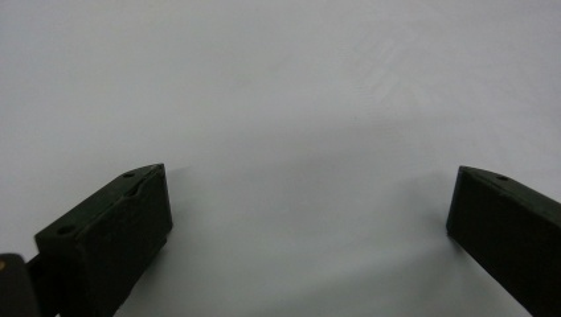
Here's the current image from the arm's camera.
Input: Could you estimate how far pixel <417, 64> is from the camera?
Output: 13.5 cm
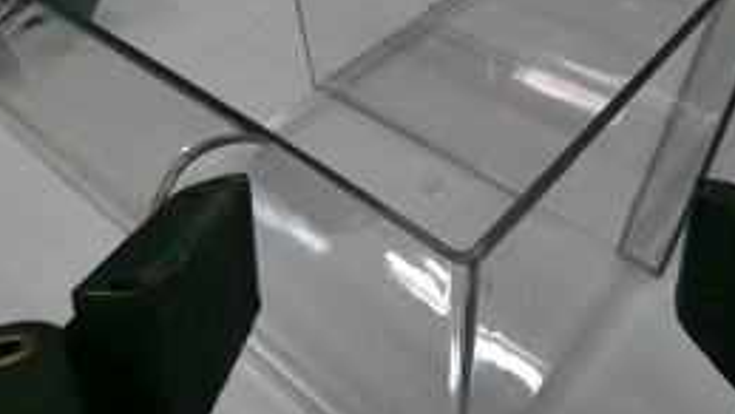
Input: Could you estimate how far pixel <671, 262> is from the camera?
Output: 18.6 cm
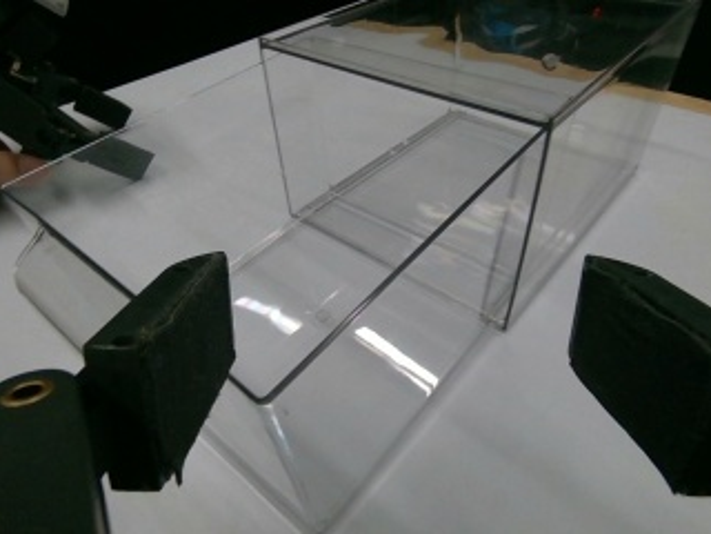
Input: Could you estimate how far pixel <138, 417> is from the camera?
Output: 6.6 cm
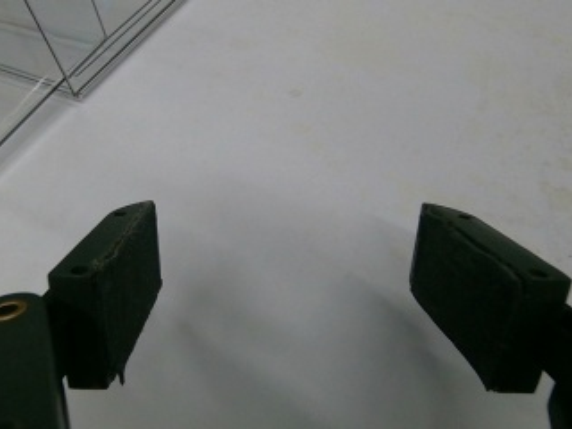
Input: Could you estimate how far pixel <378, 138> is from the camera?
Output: 15.4 cm
